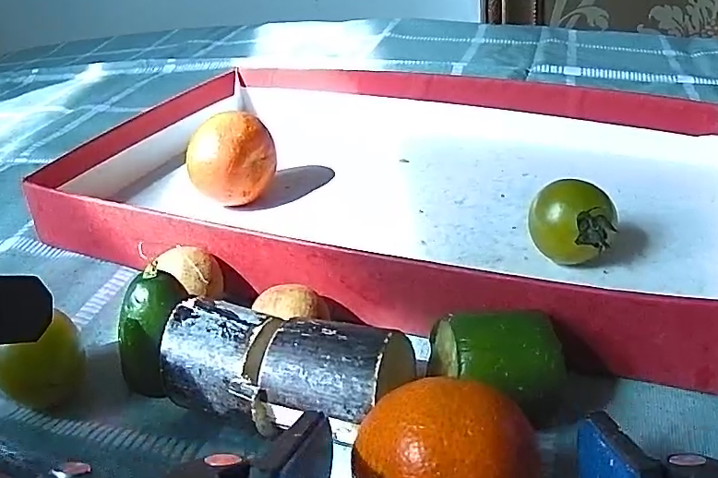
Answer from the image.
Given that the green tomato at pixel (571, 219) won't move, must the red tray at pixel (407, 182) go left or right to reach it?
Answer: Right
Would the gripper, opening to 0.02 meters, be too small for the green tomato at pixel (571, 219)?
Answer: Yes
